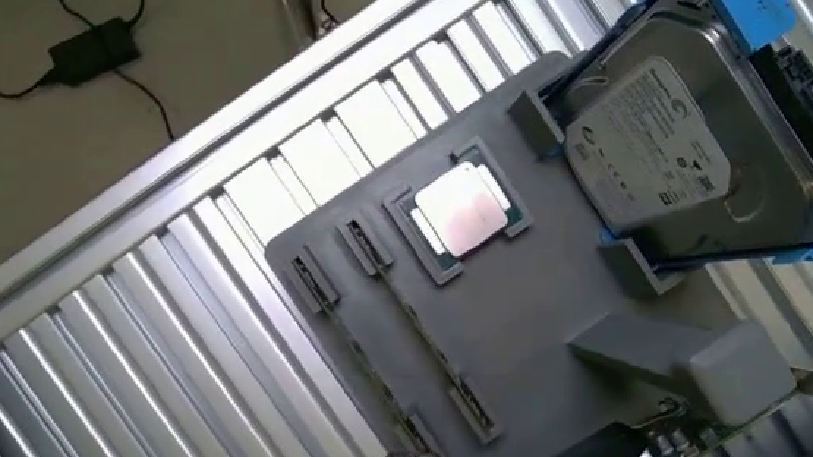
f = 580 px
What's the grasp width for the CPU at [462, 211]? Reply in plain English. The span of the CPU at [462, 211] from edge to edge is 5.0 cm.
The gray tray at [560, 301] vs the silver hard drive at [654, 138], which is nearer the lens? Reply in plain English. Of the gray tray at [560, 301] and the silver hard drive at [654, 138], the camera is closer to the silver hard drive.
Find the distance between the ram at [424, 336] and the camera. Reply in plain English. The ram at [424, 336] sits 32.8 cm from the camera.
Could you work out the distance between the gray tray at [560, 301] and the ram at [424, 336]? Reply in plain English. Measured point to point, the gray tray at [560, 301] and the ram at [424, 336] are 8.1 cm apart.
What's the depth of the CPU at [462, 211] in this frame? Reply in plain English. The z-distance from the camera to the CPU at [462, 211] is 31.5 cm.
